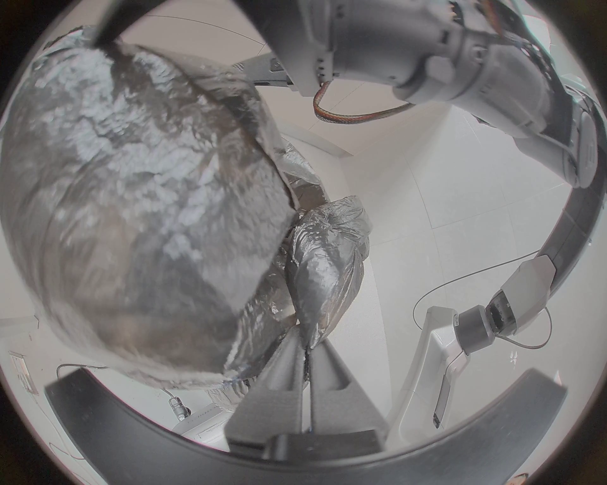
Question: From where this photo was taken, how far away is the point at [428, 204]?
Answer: 680 mm

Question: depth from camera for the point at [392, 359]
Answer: 849 mm

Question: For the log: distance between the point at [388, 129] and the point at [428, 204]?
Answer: 467 mm

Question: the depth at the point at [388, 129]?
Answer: 728 mm

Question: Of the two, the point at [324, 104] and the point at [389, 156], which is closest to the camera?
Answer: The point at [324, 104]

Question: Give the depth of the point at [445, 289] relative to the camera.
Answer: 641 mm

